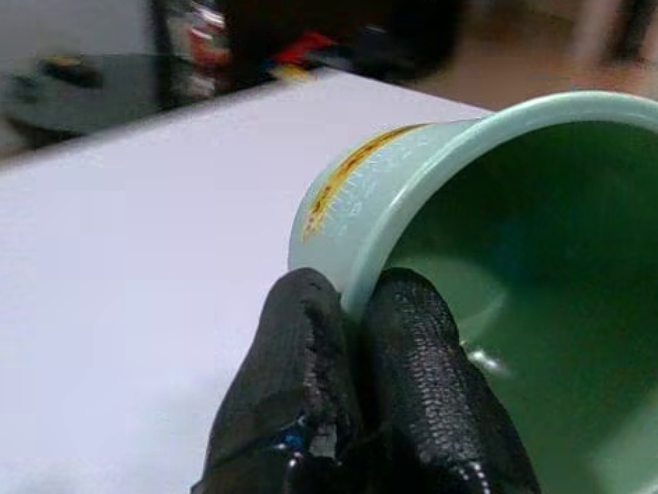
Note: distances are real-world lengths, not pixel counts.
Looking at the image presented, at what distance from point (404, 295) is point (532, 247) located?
89mm

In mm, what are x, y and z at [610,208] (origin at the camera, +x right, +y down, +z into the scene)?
(61, -8, 125)

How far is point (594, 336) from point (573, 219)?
0.03 metres

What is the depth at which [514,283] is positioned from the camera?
16.5 centimetres

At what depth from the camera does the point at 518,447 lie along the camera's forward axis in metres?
0.06

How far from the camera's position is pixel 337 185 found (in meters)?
0.12

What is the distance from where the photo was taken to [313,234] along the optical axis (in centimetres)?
11.8

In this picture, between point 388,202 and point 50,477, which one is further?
point 50,477

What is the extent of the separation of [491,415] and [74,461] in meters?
0.24

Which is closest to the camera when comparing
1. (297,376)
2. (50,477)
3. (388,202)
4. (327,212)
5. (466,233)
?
(297,376)

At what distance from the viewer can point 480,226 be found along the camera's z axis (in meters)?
0.16

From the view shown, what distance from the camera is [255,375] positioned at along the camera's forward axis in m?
0.07

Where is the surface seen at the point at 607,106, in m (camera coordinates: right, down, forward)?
(0.041, -0.021, 0.086)

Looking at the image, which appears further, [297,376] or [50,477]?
[50,477]

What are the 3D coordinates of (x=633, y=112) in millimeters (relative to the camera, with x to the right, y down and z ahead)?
(45, -20, 86)

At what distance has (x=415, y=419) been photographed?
0.06 m

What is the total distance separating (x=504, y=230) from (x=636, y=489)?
0.07 m

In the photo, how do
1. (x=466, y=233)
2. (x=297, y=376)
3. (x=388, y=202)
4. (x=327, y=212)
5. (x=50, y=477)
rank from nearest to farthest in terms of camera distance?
(x=297, y=376) → (x=388, y=202) → (x=327, y=212) → (x=466, y=233) → (x=50, y=477)

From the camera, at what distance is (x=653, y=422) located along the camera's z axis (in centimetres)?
11.1

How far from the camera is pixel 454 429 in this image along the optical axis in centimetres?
6.0

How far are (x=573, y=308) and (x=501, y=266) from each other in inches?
1.03

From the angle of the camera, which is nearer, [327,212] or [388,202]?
[388,202]
